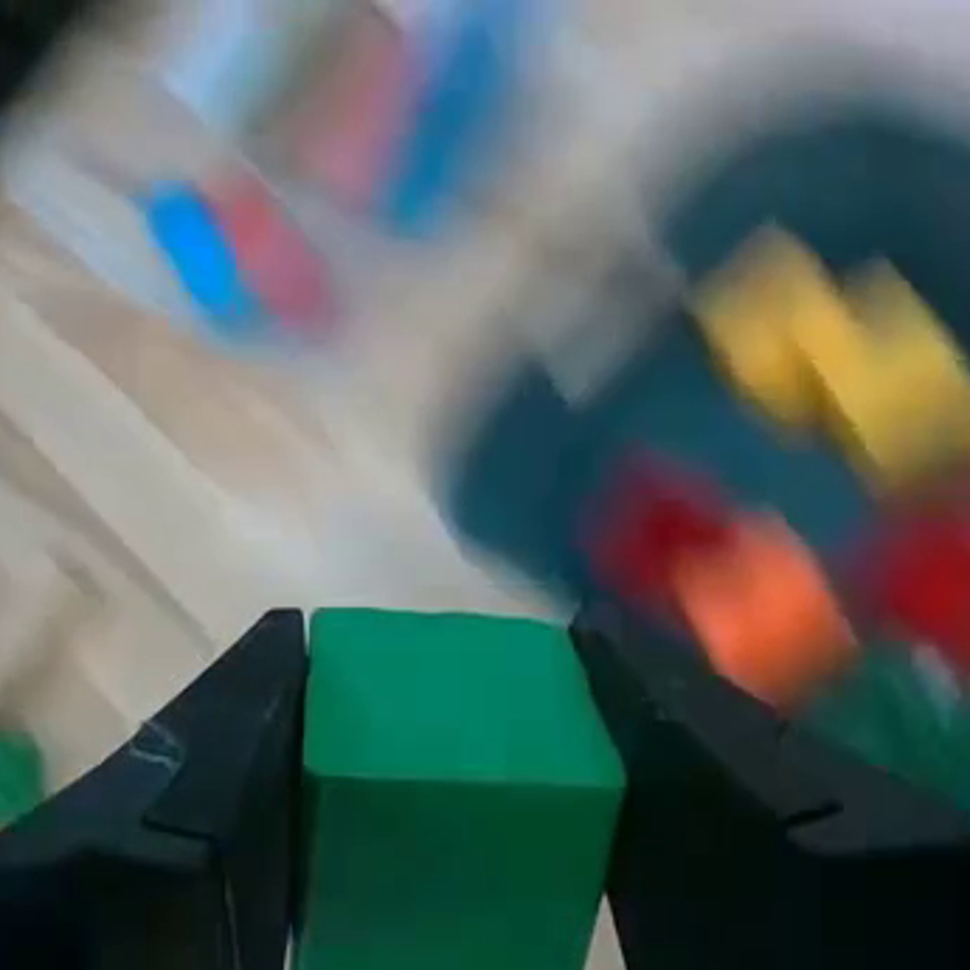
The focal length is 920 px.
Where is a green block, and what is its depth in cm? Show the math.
Pixel: (456, 816)
Opposite edges: (304, 809), (613, 824)
Apparent size = √((613 − 304)² + (824 − 809)²) = 309 px
Actual size ≈ 2.8 cm
Depth = focal length × actual size / apparent size = 920 × 2.8 / 309 = 8.3 cm
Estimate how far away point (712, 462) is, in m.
0.267
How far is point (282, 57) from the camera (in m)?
0.391
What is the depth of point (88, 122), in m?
0.486
